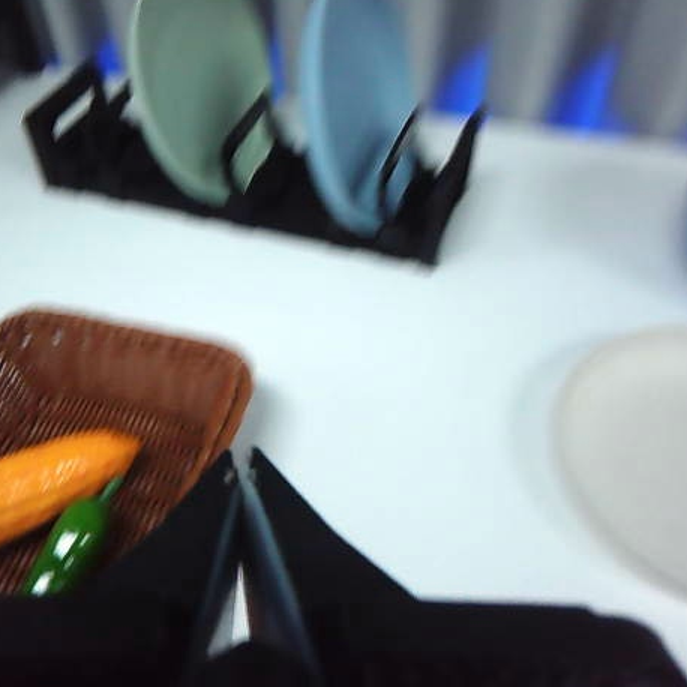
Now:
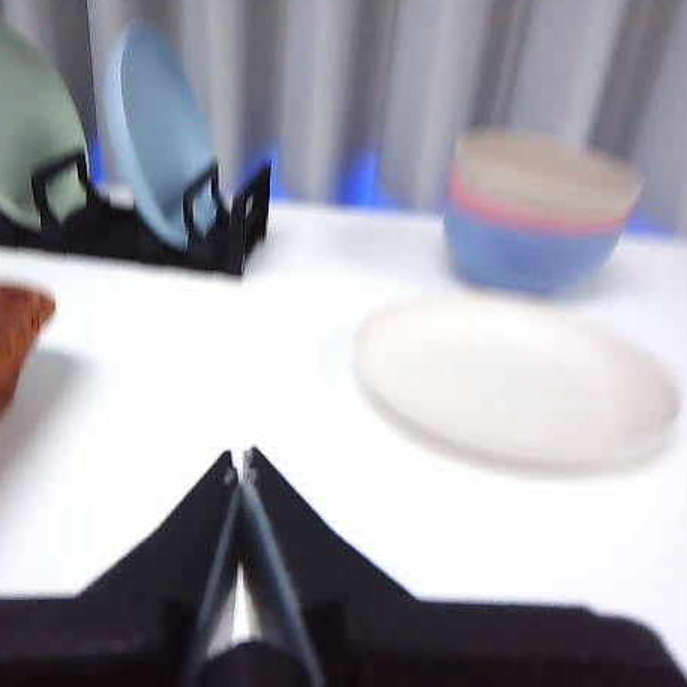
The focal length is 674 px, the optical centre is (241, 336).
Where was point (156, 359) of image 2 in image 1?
[347, 389]
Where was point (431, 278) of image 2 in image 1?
[664, 266]
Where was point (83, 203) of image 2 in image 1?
[265, 156]
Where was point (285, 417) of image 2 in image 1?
[479, 485]
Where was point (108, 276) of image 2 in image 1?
[296, 259]
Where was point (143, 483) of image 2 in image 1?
hidden
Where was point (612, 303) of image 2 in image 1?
out of view
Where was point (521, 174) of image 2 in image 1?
out of view
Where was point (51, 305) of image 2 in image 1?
[251, 375]
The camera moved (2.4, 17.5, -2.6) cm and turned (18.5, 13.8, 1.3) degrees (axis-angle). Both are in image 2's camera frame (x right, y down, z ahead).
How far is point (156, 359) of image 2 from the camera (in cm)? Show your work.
Match in image 1: (347, 389)
Lens distortion: small
With the camera's turn undone = (347, 389) rotated by (-18.5, -13.8, -1.3) degrees = (188, 621)
Parallax in y = 621 − 359 = 262 px
Pixels from centre = 621 − 336 = 285 px
Depth = (focal length × move down − pixels from centre × move ahead) ÷ parallax = (674 × 17.5 − 285 × (-2.6)) ÷ 262 = (11795 − (-741)) ÷ 262 = 12536 ÷ 262 = 47.8 cm
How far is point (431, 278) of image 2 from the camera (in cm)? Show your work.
Match in image 1: (664, 266)
Lens distortion: small
With the camera's turn undone = (664, 266) rotated by (-18.5, -13.8, -1.3) degrees = (469, 476)
Parallax in y = 476 − 278 = 198 px
Pixels from centre = 476 − 336 = 140 px
Depth = (focal length × move down − pixels from centre × move ahead) ÷ parallax = (674 × 17.5 − 140 × (-2.6)) ÷ 198 = (11795 − (-364)) ÷ 198 = 12159 ÷ 198 = 61.4 cm
